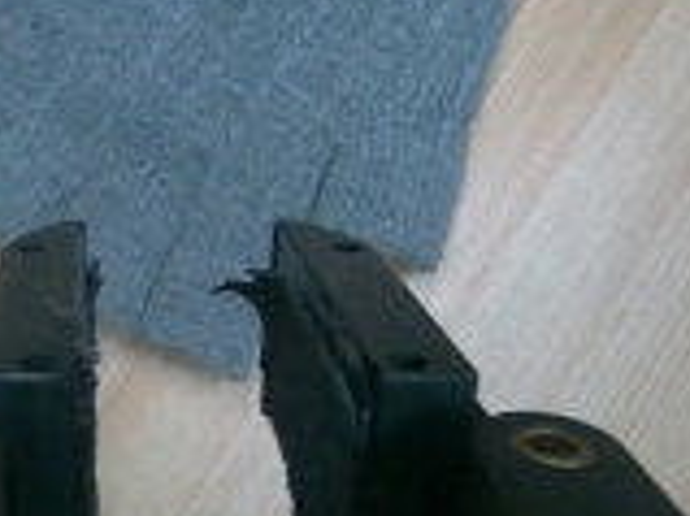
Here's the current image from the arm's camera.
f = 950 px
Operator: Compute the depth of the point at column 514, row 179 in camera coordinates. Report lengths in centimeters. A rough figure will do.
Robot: 22 centimeters.
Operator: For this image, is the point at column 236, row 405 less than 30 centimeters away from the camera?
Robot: Yep
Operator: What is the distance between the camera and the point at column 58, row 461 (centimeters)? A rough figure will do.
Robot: Its depth is about 8 centimeters.
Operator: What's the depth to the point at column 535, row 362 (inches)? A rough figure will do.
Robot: The depth is 9 inches.
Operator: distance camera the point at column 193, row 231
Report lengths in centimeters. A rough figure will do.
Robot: Around 19 centimeters.
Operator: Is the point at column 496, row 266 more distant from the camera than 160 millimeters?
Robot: Yep
